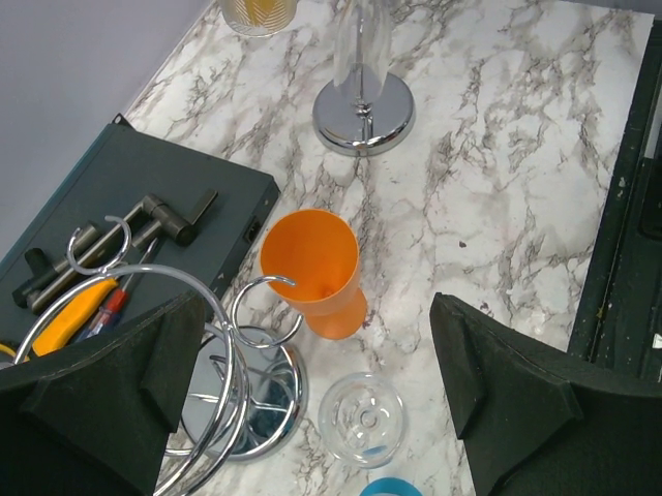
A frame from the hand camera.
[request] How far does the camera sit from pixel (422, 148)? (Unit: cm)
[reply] Approx. 55.5 centimetres.
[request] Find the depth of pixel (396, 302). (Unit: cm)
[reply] Approx. 47.6 centimetres.
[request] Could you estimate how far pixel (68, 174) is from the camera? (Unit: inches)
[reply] Approx. 24.2 inches.
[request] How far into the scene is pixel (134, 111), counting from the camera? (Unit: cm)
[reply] Approx. 66.1 centimetres.
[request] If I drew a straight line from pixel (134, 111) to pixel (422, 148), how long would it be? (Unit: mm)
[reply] Approx. 470 millimetres.
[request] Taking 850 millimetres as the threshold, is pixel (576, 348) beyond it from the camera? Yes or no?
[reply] No.
